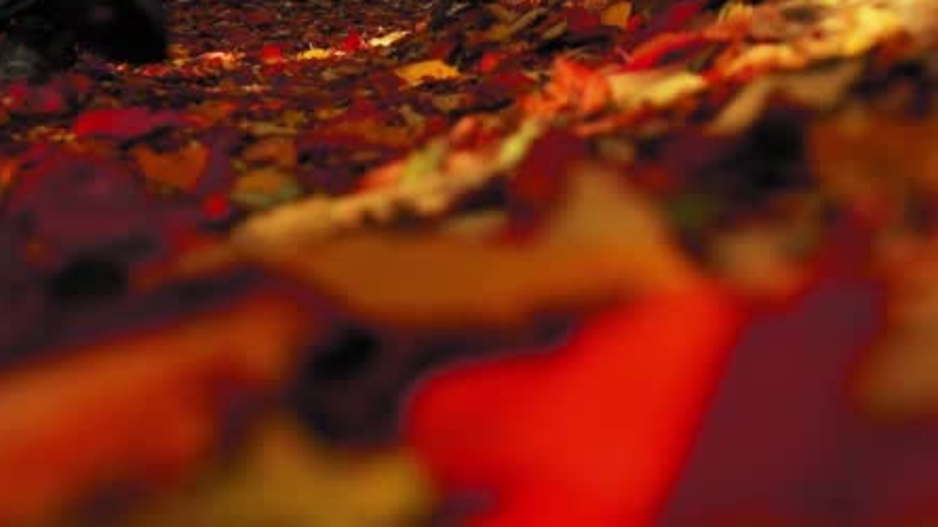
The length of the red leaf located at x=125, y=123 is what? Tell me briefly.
A ruler laid along the red leaf located at x=125, y=123 would read about 9.9 centimeters.

